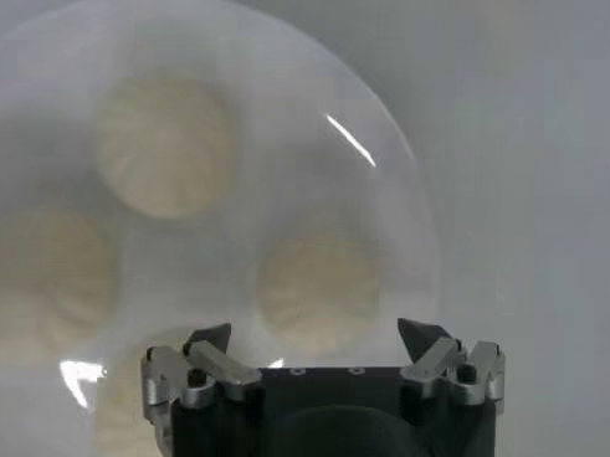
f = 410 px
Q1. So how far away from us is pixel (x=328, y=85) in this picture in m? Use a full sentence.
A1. From the lens, pixel (x=328, y=85) is about 0.279 m away.

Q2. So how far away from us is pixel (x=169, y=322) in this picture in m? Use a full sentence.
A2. From the lens, pixel (x=169, y=322) is about 0.247 m away.

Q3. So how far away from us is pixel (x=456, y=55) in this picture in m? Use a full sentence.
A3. From the lens, pixel (x=456, y=55) is about 0.330 m away.

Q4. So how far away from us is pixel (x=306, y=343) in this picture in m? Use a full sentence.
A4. From the lens, pixel (x=306, y=343) is about 0.276 m away.

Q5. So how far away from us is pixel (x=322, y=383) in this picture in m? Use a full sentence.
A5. From the lens, pixel (x=322, y=383) is about 0.157 m away.

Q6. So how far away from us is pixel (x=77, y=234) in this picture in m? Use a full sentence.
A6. From the lens, pixel (x=77, y=234) is about 0.232 m away.

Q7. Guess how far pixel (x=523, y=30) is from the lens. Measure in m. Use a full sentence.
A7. Pixel (x=523, y=30) has a depth from the camera of 0.354 m.

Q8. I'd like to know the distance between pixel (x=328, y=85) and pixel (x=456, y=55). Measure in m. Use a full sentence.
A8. Measured in 3D, the distance from pixel (x=328, y=85) to pixel (x=456, y=55) is 0.124 m.

